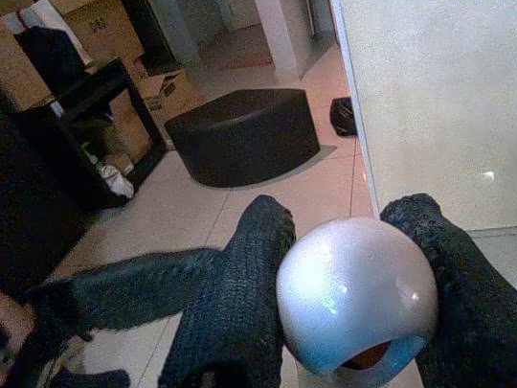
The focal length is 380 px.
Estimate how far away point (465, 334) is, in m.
0.062
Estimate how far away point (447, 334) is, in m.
0.066
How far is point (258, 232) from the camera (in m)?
0.075
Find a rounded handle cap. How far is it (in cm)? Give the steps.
Position in the image: (356, 295)
Endpoints: (297, 358), (413, 242)
Apparent size = sqrt((413 - 297)**2 + (358 - 242)**2) = 164 px
Physical size ~ 2.9 cm
Distance from the camera = focal length * physical size / apparent size = 380 * 2.9 / 164 = 6.7 cm
